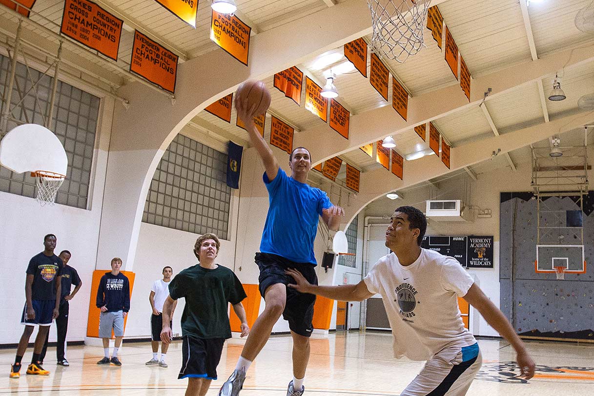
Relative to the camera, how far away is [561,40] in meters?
12.1

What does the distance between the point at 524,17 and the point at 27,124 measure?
9018mm

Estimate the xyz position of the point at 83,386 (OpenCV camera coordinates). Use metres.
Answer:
(-2.22, 1.99, 6.21)

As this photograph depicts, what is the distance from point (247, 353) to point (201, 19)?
26.7 feet

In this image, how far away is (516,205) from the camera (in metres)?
20.1

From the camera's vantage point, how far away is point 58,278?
24.4ft

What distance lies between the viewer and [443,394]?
2482 millimetres

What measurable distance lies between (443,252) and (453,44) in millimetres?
10552

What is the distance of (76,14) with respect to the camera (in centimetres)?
844

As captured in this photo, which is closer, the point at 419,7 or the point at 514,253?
the point at 419,7

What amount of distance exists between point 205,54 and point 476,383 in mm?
7726

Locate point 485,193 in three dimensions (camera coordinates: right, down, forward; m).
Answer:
(7.24, -0.17, 20.83)

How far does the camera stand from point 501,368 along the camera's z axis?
9408 mm

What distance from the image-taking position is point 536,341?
61.7 feet

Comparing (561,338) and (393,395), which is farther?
(561,338)

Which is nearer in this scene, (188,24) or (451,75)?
(188,24)

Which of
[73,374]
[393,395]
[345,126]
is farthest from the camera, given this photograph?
[345,126]

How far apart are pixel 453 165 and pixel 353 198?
3.62m

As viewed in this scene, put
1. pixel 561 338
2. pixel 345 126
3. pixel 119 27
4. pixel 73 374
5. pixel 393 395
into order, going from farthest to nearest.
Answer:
1. pixel 561 338
2. pixel 345 126
3. pixel 119 27
4. pixel 73 374
5. pixel 393 395

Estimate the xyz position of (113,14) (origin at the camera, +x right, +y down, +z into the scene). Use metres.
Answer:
(-2.97, -3.01, 9.85)

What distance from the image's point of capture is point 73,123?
11657 millimetres

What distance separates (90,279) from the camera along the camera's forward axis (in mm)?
11784

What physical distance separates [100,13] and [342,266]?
14.0 meters
